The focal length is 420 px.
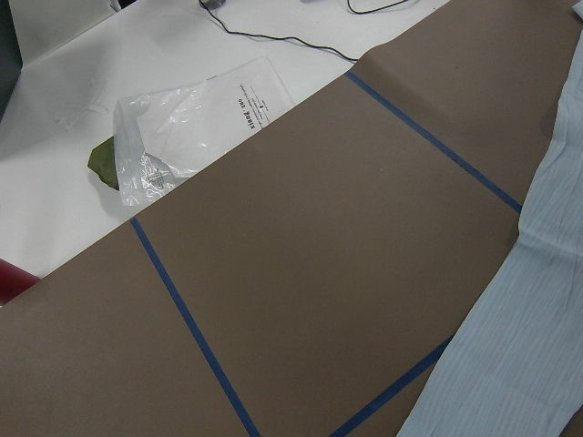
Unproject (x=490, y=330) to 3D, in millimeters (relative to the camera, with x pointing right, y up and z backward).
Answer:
(213, -118, -453)

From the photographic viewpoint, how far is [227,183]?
620mm

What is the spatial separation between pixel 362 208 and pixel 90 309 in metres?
0.39

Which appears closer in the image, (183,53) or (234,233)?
(234,233)

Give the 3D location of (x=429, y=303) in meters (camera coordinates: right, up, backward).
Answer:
(0.156, -0.094, -0.481)

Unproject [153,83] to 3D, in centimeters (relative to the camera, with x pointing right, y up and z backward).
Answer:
(-30.0, 29.9, -91.9)

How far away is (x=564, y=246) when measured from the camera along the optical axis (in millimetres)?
480

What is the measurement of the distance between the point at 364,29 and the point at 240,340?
2.234 ft

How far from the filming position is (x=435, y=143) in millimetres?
581

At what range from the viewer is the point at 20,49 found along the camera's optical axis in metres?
1.03

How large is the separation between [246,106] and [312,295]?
45.8 cm

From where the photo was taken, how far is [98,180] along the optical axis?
0.82 m

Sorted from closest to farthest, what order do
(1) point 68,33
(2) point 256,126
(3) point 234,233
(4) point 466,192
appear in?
(4) point 466,192
(3) point 234,233
(2) point 256,126
(1) point 68,33

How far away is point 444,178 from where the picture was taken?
55.2cm

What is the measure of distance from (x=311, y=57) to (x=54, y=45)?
68.0cm

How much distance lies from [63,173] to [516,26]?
853mm

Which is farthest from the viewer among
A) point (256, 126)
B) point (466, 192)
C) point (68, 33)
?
point (68, 33)

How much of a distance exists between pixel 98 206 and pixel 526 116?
719mm

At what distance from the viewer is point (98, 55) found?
100.8 centimetres

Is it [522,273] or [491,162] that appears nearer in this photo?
[522,273]

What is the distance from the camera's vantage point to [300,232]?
557mm

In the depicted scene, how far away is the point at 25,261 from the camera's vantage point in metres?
0.76

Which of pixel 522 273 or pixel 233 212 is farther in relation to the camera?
pixel 233 212
